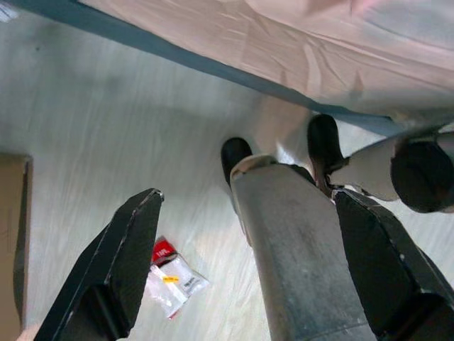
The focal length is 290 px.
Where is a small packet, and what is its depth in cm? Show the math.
Location: (172, 282)
Edge pixels: (149, 294), (183, 260)
Apparent size = sqrt((183 - 149)^2 + (294 - 260)^2) = 48 px
True size: about 11.4 cm
Depth = focal length * true size / apparent size = 290 * 11.4 / 48 = 68.9 cm
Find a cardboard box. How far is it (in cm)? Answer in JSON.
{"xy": [15, 166], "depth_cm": 57.0}
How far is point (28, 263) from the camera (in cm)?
65.5
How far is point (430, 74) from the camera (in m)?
0.26
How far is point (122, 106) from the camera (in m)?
0.60
